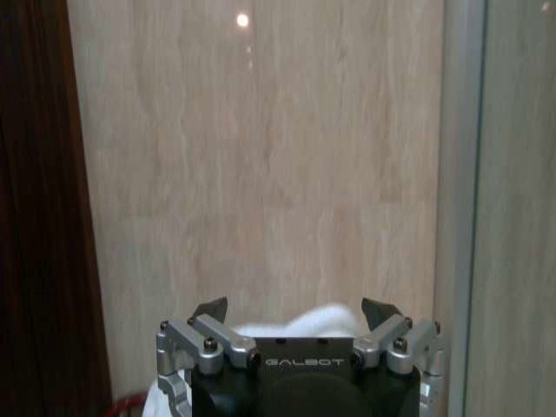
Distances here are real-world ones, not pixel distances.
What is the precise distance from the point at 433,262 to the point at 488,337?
0.406ft

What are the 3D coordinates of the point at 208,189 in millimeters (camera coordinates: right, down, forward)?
(-104, -25, 399)

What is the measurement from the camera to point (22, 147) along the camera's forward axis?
365 millimetres

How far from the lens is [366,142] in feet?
1.331

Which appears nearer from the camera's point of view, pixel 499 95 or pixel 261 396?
pixel 261 396

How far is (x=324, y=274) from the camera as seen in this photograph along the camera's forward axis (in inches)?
16.67

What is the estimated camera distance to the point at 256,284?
41.9 centimetres

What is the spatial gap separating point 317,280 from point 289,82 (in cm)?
21.9

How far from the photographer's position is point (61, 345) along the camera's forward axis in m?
0.400

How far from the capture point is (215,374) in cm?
11.9

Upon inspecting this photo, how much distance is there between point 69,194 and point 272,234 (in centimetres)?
27.4

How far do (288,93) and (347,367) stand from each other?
322mm

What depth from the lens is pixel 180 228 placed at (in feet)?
1.321

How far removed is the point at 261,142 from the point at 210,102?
8.2 centimetres

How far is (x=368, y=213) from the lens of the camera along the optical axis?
417mm

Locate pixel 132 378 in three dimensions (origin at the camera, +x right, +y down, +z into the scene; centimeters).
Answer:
(-22.7, 19.0, 42.4)

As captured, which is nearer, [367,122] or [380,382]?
[380,382]

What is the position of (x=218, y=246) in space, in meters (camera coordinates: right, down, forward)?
(-0.091, 0.036, 0.409)

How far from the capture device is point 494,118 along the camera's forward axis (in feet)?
1.277

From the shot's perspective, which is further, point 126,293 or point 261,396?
point 126,293

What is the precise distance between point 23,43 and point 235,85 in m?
0.267
